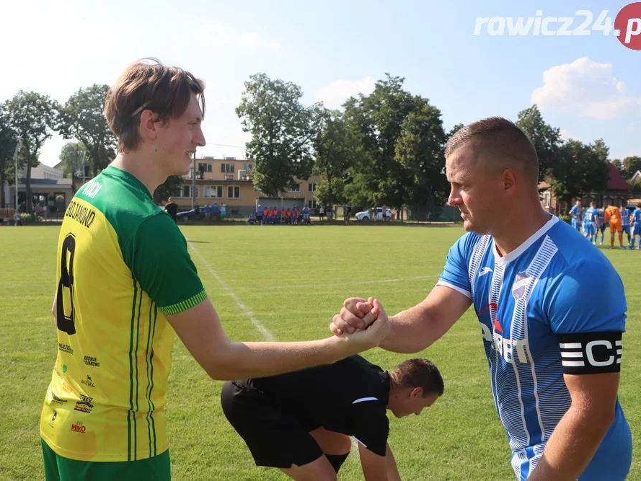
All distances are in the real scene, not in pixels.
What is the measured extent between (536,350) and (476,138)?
87 cm

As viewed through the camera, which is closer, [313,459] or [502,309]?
[502,309]

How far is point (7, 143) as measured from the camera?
62.9 meters

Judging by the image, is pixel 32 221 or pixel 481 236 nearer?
pixel 481 236

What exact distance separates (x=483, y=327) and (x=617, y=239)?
37.2m

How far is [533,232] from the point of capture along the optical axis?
7.55 ft

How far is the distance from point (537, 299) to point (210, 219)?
5617cm

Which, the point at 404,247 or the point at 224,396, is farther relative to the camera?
the point at 404,247

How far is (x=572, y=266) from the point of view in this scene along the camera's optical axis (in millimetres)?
2012

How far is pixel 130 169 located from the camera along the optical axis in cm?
210

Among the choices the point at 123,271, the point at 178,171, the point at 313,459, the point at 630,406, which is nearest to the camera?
the point at 123,271

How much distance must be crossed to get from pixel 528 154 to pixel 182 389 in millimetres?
4739

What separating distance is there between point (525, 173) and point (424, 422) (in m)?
3.56

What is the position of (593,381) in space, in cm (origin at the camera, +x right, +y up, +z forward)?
(91, -47, 190)

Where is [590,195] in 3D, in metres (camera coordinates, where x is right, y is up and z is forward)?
(37.29, 6.27, 79.03)

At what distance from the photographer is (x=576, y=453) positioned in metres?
1.93

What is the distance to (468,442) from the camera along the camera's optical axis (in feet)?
15.8

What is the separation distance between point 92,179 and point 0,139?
70758 millimetres

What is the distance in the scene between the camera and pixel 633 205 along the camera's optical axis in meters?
78.2

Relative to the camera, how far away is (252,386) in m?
3.38

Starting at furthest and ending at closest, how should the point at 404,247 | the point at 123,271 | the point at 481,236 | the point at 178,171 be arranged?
the point at 404,247 → the point at 481,236 → the point at 178,171 → the point at 123,271

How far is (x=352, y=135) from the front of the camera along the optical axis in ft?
223

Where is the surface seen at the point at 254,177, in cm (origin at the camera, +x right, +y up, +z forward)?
(-789, 754, 6708)
